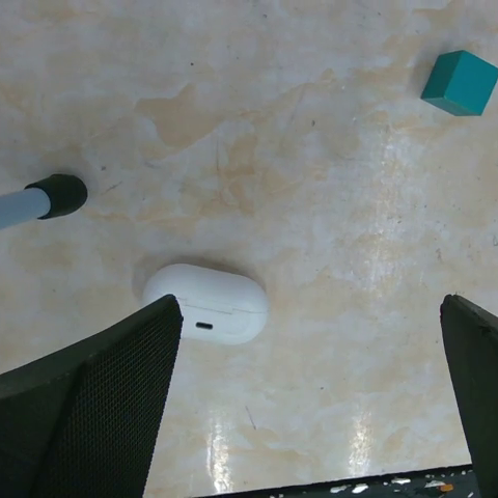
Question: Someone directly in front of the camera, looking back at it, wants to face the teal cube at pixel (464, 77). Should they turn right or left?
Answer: left

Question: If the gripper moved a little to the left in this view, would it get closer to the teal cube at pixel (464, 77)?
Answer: no

